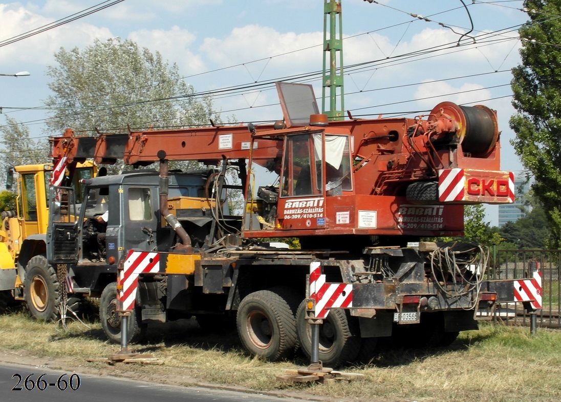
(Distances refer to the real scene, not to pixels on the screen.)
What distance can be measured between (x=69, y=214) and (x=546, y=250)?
31.0 ft

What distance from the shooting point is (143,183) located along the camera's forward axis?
553 inches

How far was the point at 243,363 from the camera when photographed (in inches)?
427

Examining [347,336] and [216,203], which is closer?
[347,336]

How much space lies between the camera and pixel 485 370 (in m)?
9.83

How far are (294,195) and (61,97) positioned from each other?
1102 inches

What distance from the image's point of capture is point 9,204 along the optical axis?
1238 inches

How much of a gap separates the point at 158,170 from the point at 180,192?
0.97m

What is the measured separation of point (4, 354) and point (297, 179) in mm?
5722

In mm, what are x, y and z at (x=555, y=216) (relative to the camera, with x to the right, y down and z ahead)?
(10520, 597, 28406)

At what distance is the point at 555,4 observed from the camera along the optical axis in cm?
2836

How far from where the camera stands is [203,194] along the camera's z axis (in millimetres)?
14570

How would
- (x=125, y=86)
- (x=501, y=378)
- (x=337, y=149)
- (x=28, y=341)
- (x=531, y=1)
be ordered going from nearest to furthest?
(x=501, y=378) → (x=337, y=149) → (x=28, y=341) → (x=531, y=1) → (x=125, y=86)

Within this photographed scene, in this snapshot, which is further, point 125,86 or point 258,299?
point 125,86

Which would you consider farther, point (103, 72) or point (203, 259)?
point (103, 72)

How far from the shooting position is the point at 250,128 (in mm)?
12133

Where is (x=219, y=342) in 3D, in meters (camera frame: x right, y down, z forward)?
(-1.10, 2.56, 13.41)

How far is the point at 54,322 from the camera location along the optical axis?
15695mm

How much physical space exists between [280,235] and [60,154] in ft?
23.1

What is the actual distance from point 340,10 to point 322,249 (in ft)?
35.4

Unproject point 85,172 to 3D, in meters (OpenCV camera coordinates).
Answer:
(-4.65, -0.69, 17.72)

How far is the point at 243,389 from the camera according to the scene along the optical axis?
29.4 feet

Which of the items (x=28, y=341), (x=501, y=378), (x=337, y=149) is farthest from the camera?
(x=28, y=341)
